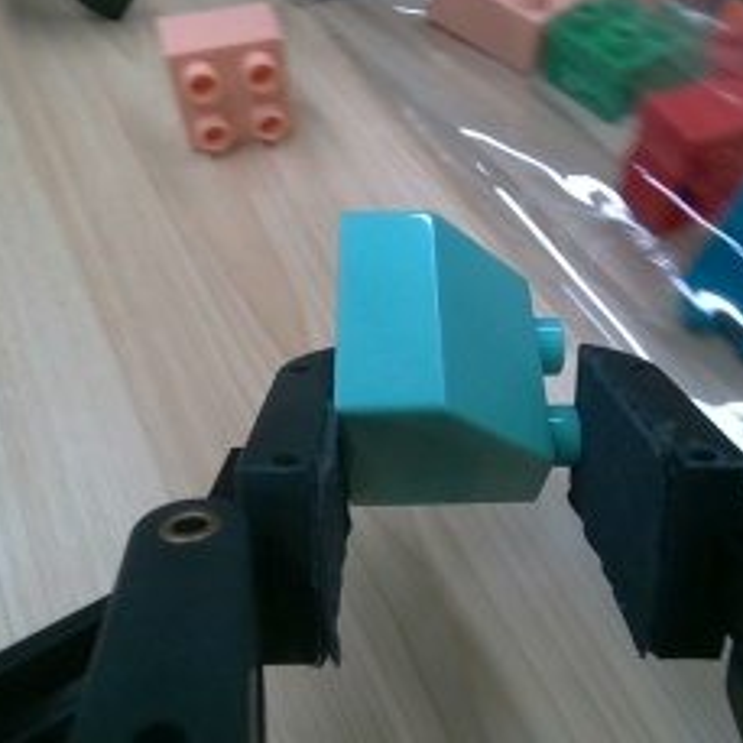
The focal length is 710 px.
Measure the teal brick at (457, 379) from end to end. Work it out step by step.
Real span ≈ 3.6 cm
Edges: (457, 231), (457, 501)
Span in pixels = 501 − 231 = 270 px
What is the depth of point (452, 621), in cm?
13.2
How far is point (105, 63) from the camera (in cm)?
23.3
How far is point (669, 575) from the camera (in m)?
0.073
